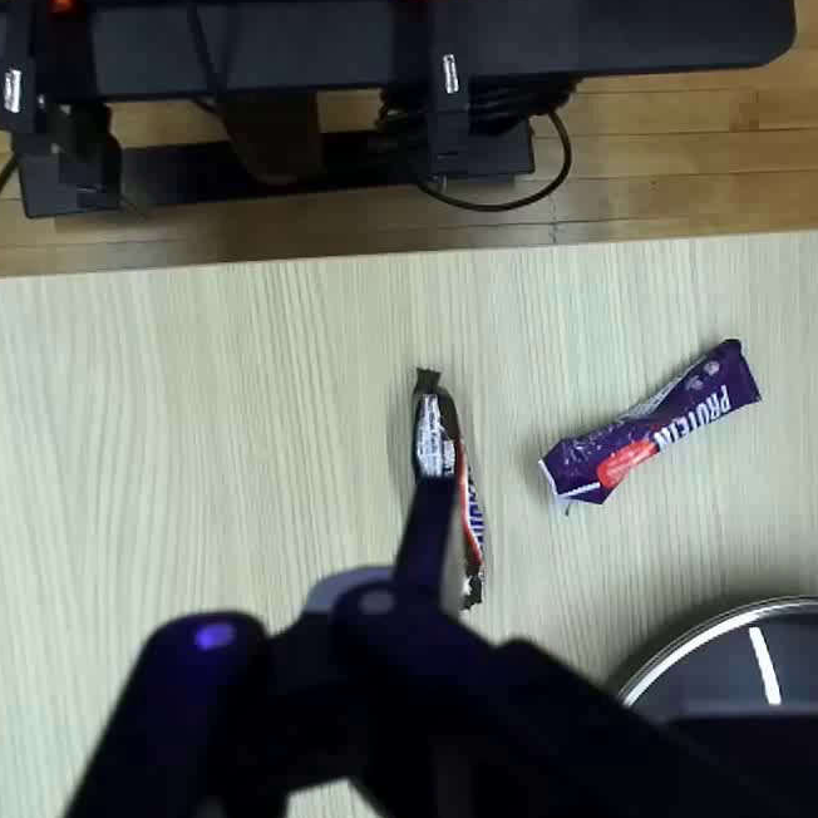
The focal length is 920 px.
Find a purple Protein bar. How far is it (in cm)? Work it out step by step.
Position in the image: (586, 466)
Edges: (552, 490), (749, 368)
Span in pixels = sqrt((749 - 552)**2 + (490 - 368)**2) = 232 px
Real span ~ 14.1 cm
Distance = focal length * real span / span in pixels = 920 * 14.1 / 232 = 55.9 cm
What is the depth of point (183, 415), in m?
0.498
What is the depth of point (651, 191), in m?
1.322
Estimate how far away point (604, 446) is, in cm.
51.7
